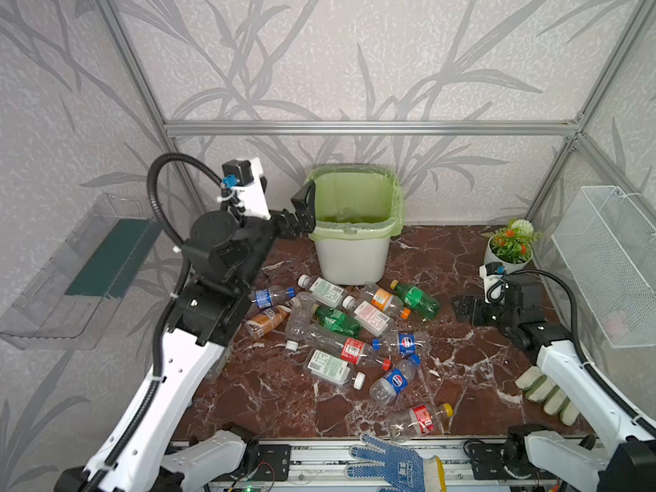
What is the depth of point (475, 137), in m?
1.029
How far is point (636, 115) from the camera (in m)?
0.810
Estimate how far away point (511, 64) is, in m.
0.867
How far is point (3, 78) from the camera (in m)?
0.545
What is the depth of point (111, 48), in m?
0.784
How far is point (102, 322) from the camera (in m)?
0.615
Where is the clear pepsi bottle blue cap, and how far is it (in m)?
(394, 383), 0.819 m
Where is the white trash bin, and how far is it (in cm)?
(341, 261), 99.3 cm
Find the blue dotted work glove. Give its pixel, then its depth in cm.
(419, 478), 72.5 cm
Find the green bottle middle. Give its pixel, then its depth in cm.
(336, 321), 94.7 cm
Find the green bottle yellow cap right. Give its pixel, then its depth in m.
(426, 307), 0.961 m
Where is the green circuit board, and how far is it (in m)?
(249, 491), 0.720 m
